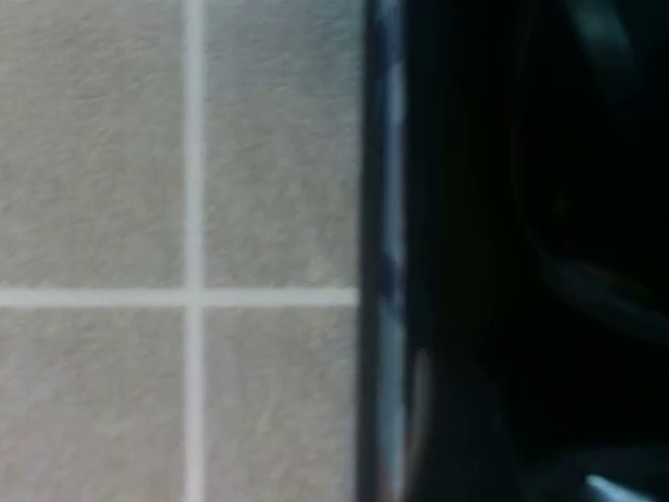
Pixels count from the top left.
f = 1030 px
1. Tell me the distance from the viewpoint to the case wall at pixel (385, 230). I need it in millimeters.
161 millimeters
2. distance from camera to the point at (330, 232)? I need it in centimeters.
16.1 centimeters
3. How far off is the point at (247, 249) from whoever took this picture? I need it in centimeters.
16.1 centimeters
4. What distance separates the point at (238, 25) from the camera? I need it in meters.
0.157 meters
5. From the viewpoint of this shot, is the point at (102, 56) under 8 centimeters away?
no
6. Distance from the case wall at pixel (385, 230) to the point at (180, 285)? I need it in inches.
1.3 inches
